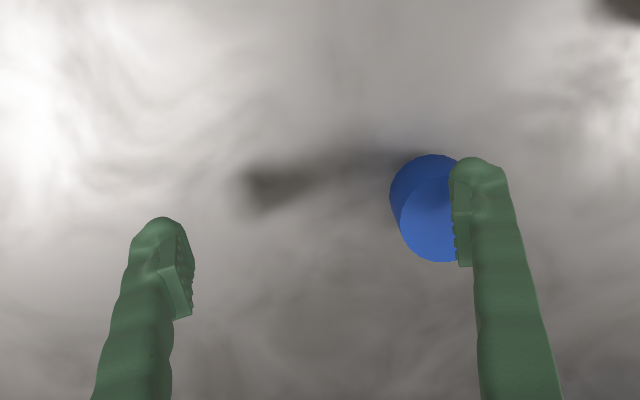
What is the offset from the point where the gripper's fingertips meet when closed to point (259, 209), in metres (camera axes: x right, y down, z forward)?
(-0.028, -0.002, 0.044)

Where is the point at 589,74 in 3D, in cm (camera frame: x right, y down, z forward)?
(11.4, -5.3, 19.6)

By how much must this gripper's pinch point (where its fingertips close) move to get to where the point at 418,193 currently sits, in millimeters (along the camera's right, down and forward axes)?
(39, -9, 6)

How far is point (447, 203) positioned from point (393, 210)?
0.090ft

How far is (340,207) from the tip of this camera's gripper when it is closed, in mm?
45

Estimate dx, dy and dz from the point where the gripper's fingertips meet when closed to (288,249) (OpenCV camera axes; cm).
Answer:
(-1.4, 1.8, 5.2)

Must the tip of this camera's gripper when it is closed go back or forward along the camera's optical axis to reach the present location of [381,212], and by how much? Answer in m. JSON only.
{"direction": "forward", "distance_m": 0.045}

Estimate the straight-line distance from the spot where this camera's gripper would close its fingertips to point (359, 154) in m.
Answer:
0.048

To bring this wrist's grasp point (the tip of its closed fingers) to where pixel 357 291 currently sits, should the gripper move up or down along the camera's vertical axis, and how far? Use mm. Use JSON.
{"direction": "down", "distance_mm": 40}

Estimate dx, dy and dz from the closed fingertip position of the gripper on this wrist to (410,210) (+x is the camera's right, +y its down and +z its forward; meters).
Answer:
(0.037, -0.002, 0.009)

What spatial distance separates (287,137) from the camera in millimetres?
205

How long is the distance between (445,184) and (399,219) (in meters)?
0.023

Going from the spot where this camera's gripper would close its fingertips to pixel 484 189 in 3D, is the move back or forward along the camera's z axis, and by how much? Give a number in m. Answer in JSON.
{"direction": "back", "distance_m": 0.028}

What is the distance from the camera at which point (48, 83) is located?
19.7cm

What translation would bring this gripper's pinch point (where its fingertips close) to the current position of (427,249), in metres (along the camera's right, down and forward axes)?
(0.045, 0.014, 0.015)

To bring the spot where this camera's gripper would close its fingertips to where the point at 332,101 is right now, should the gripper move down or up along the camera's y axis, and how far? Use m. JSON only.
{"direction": "up", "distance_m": 0.049}

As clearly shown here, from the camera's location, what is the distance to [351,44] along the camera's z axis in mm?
191

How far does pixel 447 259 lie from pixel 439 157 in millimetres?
44

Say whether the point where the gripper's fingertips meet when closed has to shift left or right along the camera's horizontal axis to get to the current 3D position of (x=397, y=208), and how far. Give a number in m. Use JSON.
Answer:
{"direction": "right", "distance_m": 0.033}

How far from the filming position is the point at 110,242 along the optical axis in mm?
224
